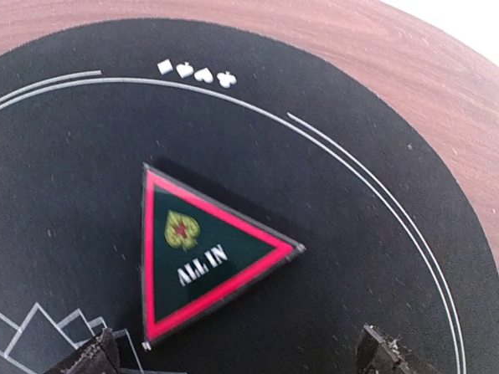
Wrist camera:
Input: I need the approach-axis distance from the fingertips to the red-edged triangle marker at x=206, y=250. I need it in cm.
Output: 2.2 centimeters
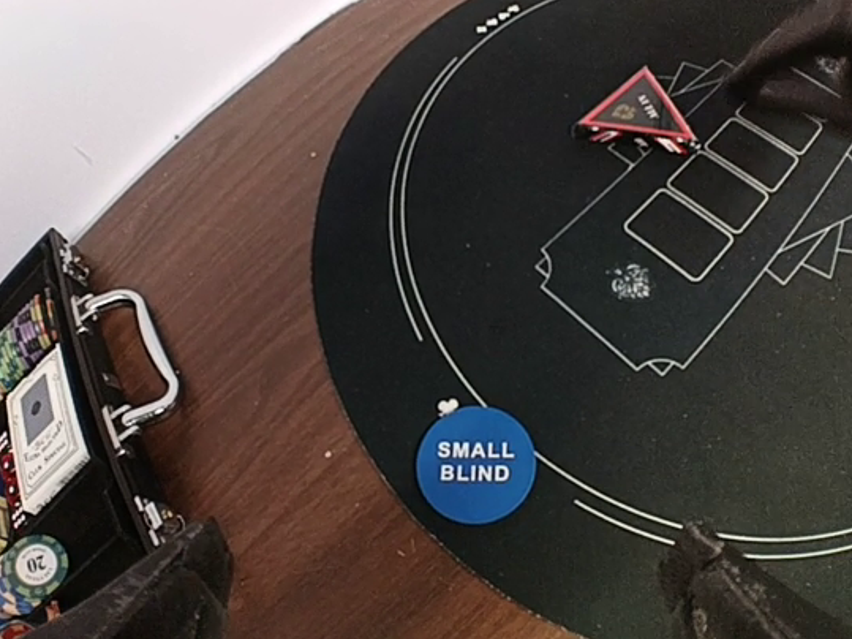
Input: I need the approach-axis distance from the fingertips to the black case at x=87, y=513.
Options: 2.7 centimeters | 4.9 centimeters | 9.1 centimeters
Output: 9.1 centimeters
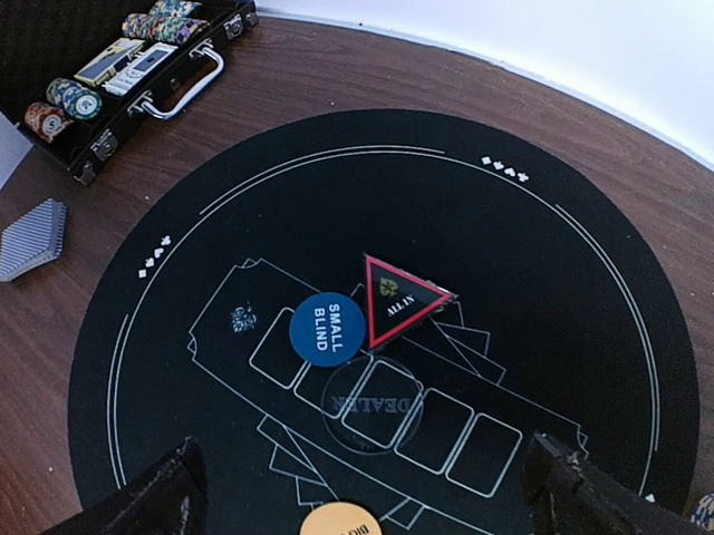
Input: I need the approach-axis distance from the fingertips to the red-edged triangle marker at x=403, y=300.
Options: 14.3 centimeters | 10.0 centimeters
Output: 14.3 centimeters
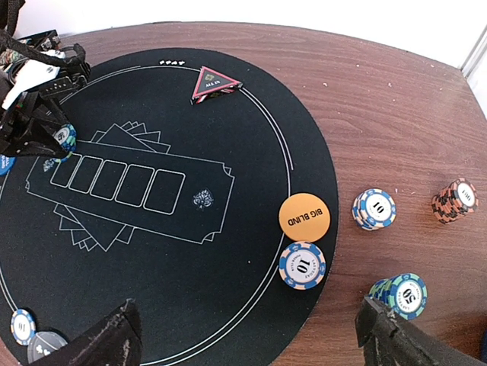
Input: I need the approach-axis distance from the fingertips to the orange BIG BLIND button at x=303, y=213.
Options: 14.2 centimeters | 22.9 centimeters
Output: 14.2 centimeters
